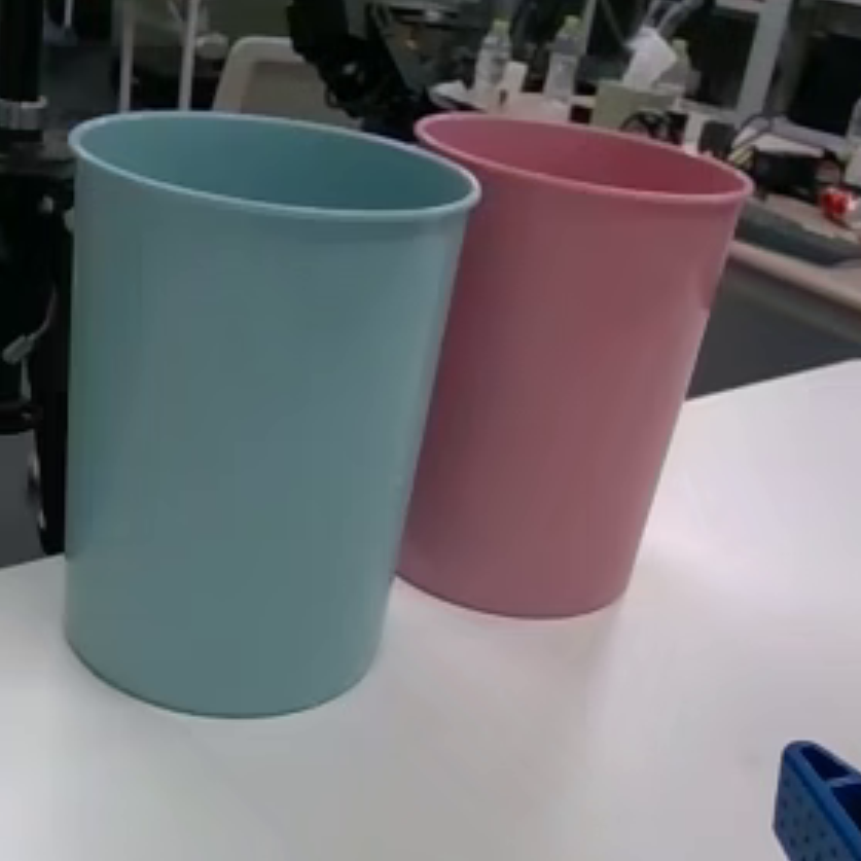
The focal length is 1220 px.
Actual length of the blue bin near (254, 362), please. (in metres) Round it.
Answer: I'd put the blue bin near (254, 362) at 0.27 m.
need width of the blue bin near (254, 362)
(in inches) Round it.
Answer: I'd say 6 in.
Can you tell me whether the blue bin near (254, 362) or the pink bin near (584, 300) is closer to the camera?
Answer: It's the blue bin.
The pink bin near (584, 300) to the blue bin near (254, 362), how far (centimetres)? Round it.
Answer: It comes to 18 cm.
